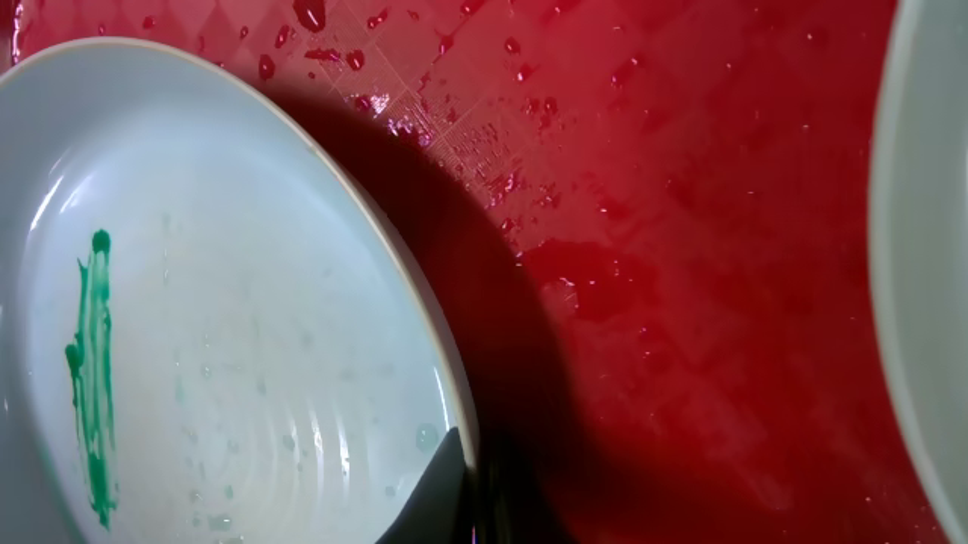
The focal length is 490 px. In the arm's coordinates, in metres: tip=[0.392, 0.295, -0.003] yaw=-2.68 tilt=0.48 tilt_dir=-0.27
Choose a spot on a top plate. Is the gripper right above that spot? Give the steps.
Top plate: at (247, 410)
Going straight down, the gripper lands at: (485, 441)
Offset right in the picture ≈ -0.060 m
Offset up in the picture ≈ -0.002 m
Picture right, in the arm's axes = (cos(yaw), sin(yaw)) = (cos(-2.68), sin(-2.68)) = (-0.895, -0.445)
Picture up, in the arm's axes = (-sin(yaw), cos(yaw)) = (0.445, -0.895)
Move = offset right × picture right + offset up × picture up = -0.060 × (-0.895, -0.445) + (-0.002) × (0.445, -0.895) = (0.053, 0.028) m
Goal = tip + move = (0.392, 0.295) + (0.053, 0.028) = (0.445, 0.323) m
Distance to move = √(0.053² + 0.028²) = 0.060 m
Lined up (within 0.02 m)? 0.060 ≥ 0.02, so no
